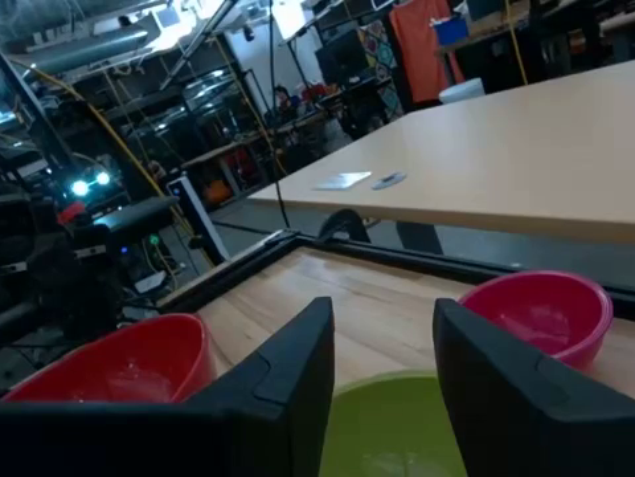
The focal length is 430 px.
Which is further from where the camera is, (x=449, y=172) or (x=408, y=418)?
(x=449, y=172)

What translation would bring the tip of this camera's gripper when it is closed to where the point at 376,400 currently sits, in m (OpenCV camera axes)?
(0.021, 0.084, 0.162)

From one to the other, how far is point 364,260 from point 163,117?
5288 millimetres

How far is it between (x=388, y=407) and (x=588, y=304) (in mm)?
170

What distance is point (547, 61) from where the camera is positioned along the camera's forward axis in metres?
3.41

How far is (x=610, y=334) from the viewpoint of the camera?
0.32 m

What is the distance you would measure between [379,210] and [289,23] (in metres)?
5.37

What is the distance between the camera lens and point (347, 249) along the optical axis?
2.301 ft

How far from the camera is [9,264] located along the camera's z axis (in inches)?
19.52

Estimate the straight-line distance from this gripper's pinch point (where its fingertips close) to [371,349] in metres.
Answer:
0.35

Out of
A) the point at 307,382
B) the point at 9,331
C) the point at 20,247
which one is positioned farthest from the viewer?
the point at 9,331

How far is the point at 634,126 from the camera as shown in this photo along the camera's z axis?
61.3 centimetres

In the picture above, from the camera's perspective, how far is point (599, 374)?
0.29 meters

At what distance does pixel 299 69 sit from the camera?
5.42 metres

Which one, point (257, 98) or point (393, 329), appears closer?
point (393, 329)

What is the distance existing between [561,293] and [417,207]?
37.2 cm

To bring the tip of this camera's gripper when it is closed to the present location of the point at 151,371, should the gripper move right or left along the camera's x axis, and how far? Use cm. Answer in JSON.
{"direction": "left", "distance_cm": 18.3}

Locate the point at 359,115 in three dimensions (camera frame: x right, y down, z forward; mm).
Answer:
(514, -1486, 5191)

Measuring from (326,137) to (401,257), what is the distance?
16.064 ft

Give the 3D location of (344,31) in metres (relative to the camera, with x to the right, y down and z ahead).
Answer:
(0.339, -2.534, 5.224)

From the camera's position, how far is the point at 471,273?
18.52 inches

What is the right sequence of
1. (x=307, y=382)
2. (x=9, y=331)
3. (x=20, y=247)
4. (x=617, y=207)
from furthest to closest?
(x=9, y=331) → (x=20, y=247) → (x=617, y=207) → (x=307, y=382)

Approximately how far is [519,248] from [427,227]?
20.0 cm

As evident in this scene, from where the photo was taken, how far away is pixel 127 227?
1.20 m

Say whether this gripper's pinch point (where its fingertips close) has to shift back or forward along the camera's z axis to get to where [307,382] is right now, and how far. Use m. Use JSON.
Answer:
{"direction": "back", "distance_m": 0.038}

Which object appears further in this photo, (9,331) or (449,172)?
(9,331)

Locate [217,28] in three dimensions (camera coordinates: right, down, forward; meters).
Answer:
(-1.238, -2.617, 5.405)
